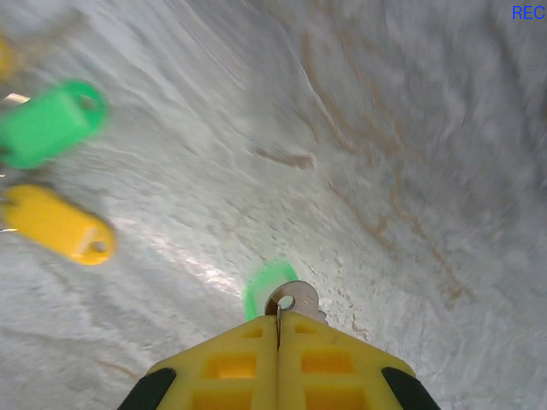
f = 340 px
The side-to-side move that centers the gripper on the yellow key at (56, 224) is nine centimetres to the left.
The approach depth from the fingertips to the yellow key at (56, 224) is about six centimetres.
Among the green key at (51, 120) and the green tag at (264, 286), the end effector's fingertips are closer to the green tag.
